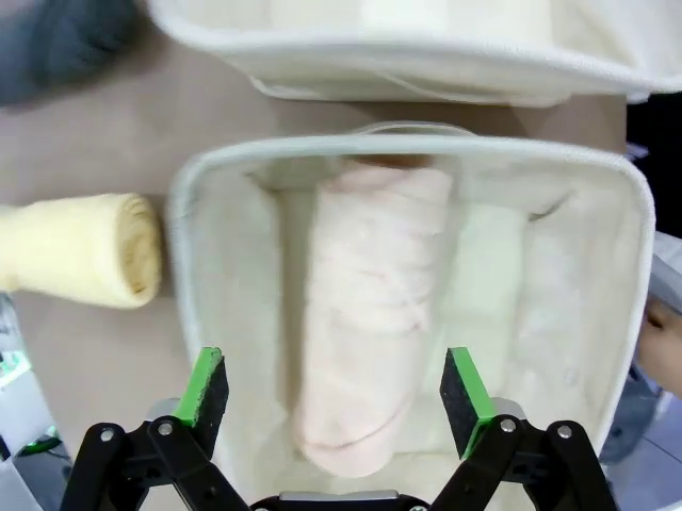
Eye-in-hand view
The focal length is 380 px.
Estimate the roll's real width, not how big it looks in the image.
7.3 cm.
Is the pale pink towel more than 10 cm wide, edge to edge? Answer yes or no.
No.
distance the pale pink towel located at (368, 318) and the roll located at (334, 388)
5.4 cm.
